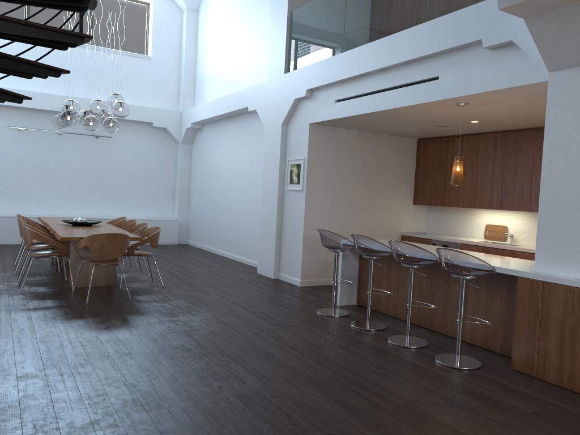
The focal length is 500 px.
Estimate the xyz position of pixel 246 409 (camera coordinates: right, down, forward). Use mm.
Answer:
(-284, 1239, 3246)

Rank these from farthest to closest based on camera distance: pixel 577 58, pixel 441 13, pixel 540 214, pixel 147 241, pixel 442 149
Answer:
1. pixel 442 149
2. pixel 147 241
3. pixel 441 13
4. pixel 540 214
5. pixel 577 58

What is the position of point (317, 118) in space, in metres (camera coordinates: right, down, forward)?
(0.41, -1.47, 7.45)

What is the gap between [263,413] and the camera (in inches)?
126

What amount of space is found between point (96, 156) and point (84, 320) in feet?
25.2

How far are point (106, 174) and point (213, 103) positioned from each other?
336 cm

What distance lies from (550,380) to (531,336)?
36cm

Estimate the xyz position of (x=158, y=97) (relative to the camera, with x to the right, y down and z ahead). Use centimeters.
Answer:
(-330, -302, 1260)

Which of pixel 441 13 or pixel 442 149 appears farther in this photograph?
pixel 442 149

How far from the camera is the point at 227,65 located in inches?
430

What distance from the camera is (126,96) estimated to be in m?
12.2

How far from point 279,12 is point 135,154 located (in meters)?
5.77

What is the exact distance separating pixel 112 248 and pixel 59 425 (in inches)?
132

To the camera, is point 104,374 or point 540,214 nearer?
point 104,374

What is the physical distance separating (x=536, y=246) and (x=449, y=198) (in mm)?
3909

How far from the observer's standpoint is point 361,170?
820 cm

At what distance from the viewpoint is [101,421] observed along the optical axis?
2.97 m

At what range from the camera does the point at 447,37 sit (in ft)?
17.0

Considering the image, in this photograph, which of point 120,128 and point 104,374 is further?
point 120,128

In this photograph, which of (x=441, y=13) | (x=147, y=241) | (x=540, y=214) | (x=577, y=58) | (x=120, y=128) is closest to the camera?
(x=577, y=58)

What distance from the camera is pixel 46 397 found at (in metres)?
3.25

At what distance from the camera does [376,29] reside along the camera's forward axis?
20.5 ft

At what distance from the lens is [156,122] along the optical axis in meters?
12.3
